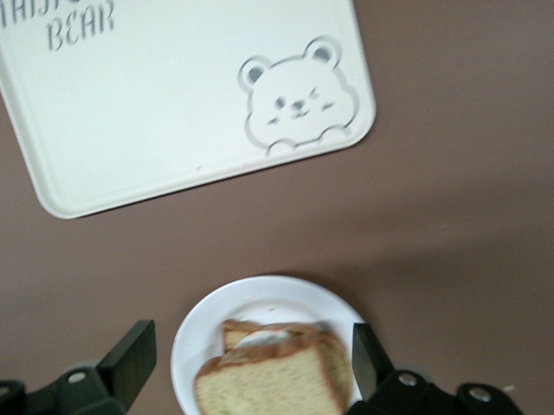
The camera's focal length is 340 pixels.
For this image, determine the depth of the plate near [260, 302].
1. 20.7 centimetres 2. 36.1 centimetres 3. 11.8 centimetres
2
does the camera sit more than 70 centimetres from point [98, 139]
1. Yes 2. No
2
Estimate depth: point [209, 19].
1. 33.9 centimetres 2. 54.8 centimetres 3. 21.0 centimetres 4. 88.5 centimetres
1
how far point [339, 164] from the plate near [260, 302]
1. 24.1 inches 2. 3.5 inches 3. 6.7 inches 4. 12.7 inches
3
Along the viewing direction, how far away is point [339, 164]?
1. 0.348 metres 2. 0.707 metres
1
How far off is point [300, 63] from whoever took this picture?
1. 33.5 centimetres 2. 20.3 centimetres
1
